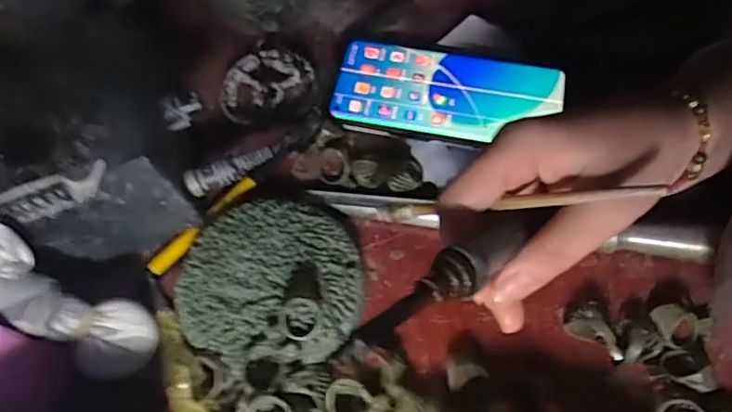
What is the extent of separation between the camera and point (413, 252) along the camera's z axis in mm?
351

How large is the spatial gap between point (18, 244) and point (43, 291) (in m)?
0.026

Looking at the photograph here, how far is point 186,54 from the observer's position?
1.382 feet

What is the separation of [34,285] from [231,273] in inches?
3.81

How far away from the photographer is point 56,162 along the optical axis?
11.21 inches

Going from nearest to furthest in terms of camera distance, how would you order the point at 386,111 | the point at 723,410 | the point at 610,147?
1. the point at 610,147
2. the point at 723,410
3. the point at 386,111

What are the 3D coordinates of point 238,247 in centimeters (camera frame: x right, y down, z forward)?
(-7.4, 2.4, 33.0)

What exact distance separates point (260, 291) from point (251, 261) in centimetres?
2.0

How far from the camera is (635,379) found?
31.1 cm

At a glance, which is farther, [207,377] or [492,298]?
[207,377]

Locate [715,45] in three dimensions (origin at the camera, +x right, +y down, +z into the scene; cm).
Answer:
(20.9, -9.6, 34.1)

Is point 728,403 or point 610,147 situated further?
point 728,403

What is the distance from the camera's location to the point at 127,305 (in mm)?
310

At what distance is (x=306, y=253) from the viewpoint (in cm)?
32.6

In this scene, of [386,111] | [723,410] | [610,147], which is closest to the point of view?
[610,147]

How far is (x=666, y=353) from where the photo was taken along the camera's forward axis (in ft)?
1.028

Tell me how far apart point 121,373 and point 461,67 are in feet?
0.960

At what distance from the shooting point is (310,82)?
1.346 feet

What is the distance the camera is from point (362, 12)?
17.60 inches

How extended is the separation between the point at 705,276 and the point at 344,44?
290mm

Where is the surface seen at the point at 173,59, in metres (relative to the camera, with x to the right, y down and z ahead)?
(-0.141, -0.107, 0.417)

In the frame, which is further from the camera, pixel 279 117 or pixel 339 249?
pixel 279 117
